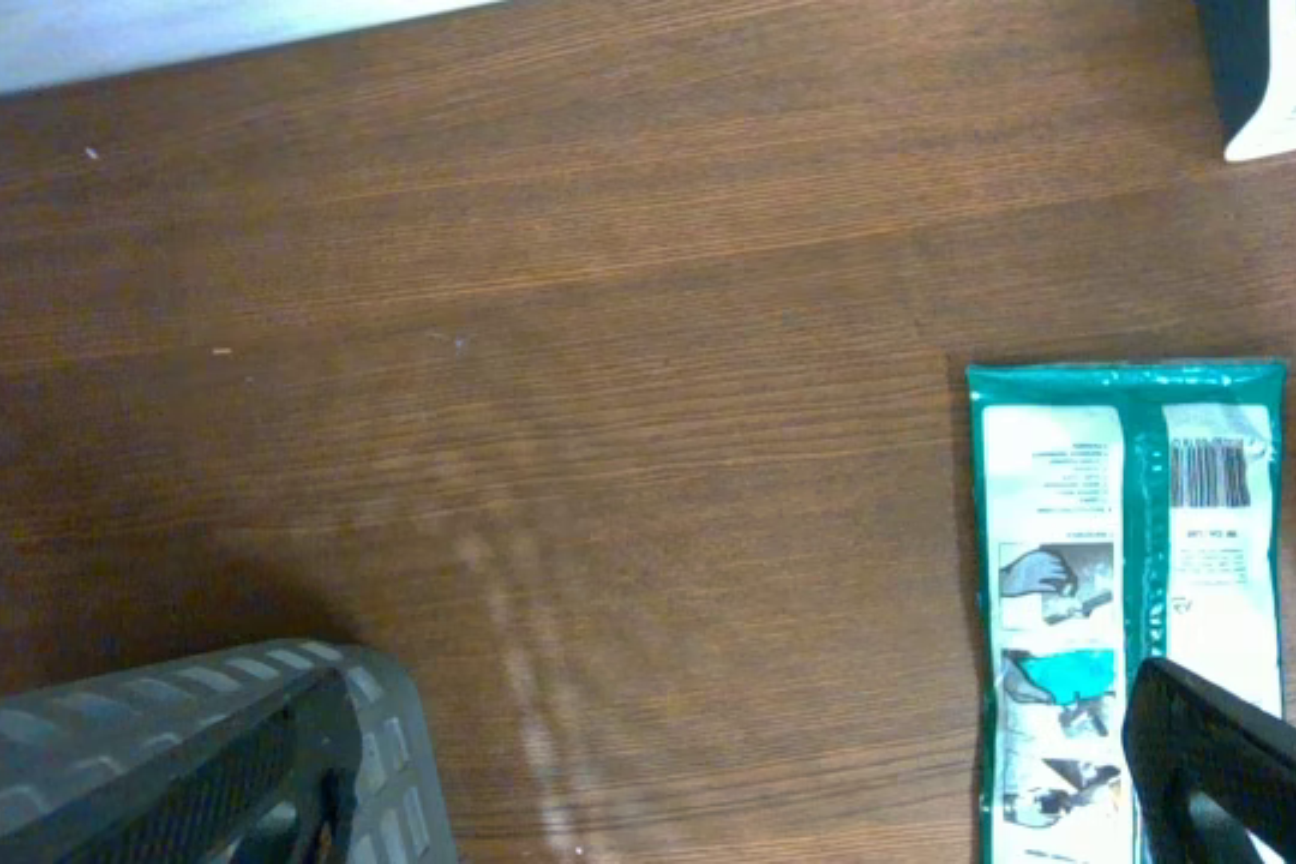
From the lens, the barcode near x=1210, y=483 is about 35 centimetres away.
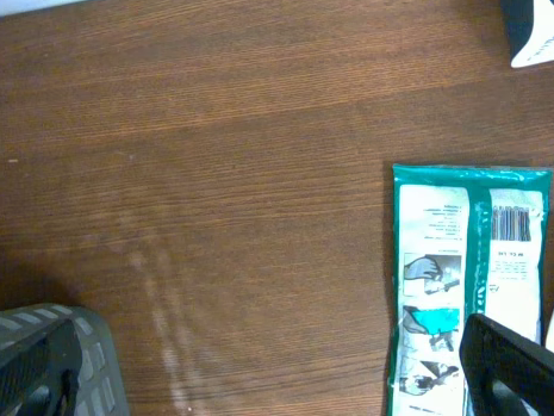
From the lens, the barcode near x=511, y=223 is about 34 centimetres away.
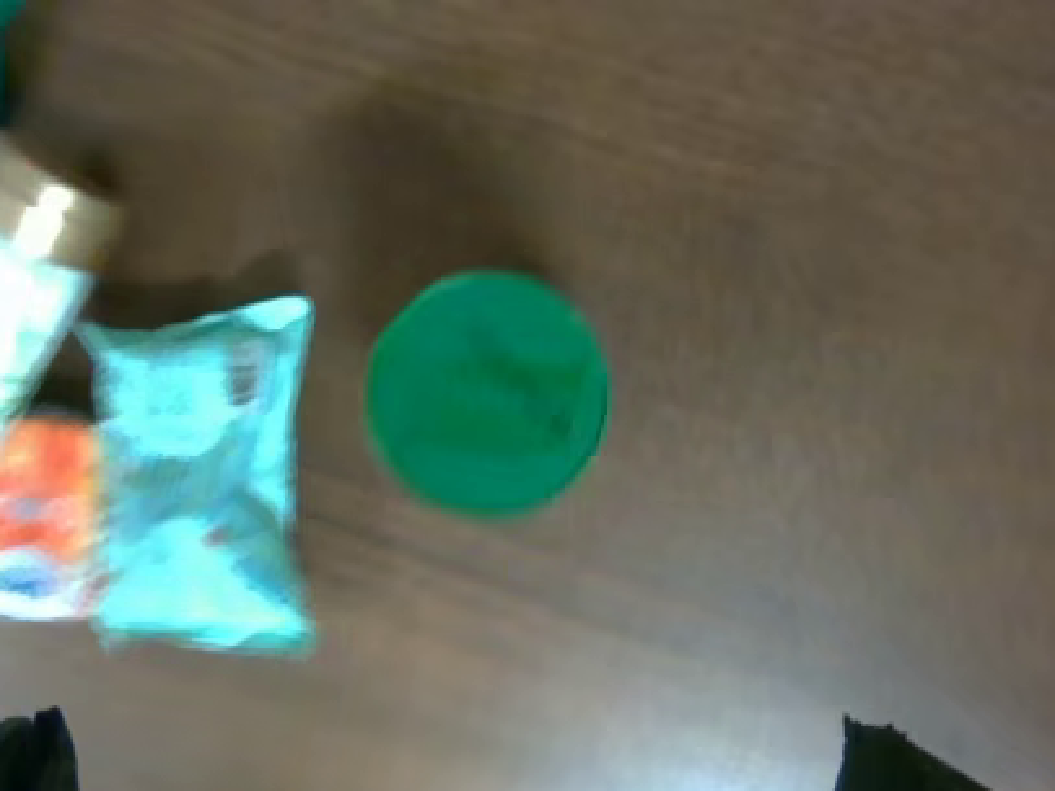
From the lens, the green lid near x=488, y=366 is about 22 centimetres away.
